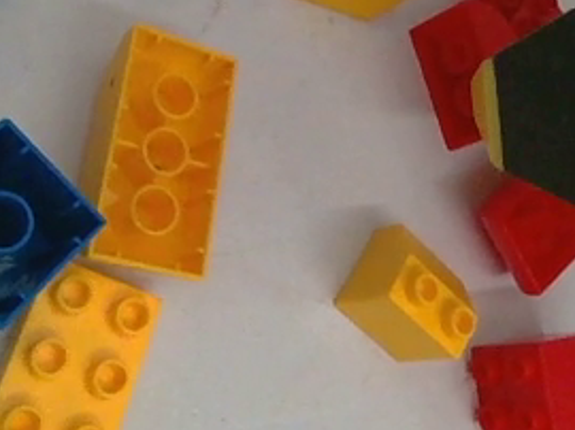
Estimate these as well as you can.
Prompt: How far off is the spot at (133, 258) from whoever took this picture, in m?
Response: 0.212 metres

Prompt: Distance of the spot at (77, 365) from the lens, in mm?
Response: 213 millimetres

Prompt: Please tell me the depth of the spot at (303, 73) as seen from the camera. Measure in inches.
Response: 10.8 inches

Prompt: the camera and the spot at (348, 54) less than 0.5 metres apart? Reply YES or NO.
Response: YES

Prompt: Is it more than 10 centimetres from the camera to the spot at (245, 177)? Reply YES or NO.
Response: YES

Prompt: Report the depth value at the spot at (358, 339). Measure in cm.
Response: 26.8 centimetres

